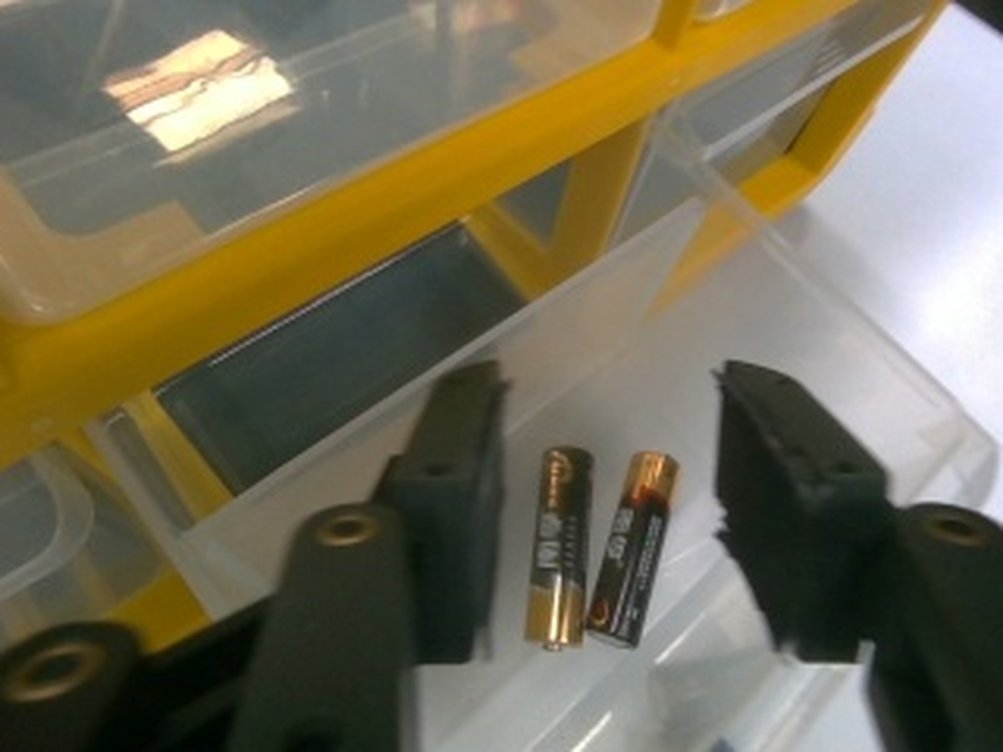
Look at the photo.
<question>How far should the jaws open to grab the battery at pixel (615, 615)?</question>
<answer>1.3 cm</answer>
<question>What's the depth of the battery at pixel (615, 615) in this frame?</question>
<answer>16.3 cm</answer>
<question>What is the longest dimension of the battery at pixel (615, 615)?</question>
<answer>4.9 cm</answer>
